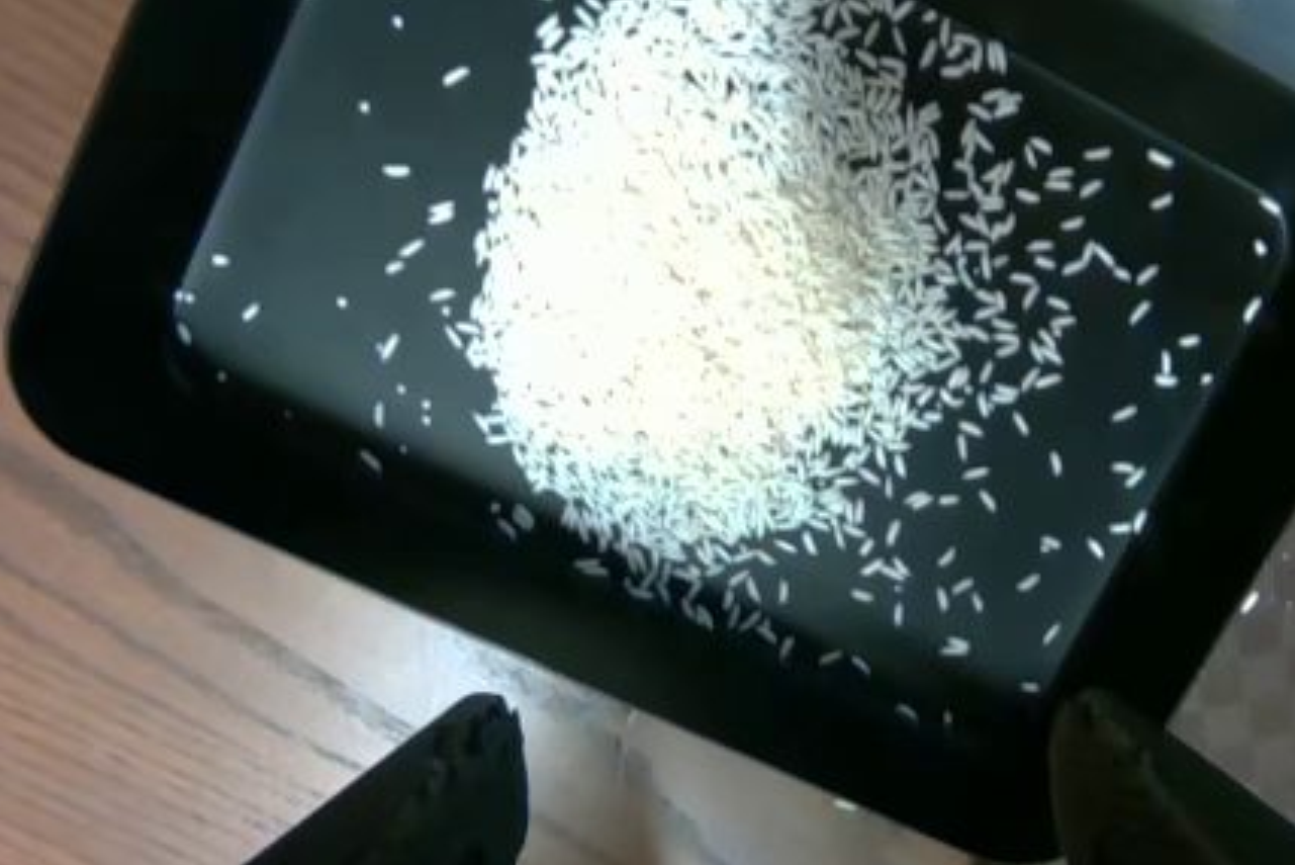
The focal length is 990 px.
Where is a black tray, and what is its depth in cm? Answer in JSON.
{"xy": [222, 420], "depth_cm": 24.9}
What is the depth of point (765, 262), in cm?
24.5
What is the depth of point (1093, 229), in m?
0.253
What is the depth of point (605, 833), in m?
0.279
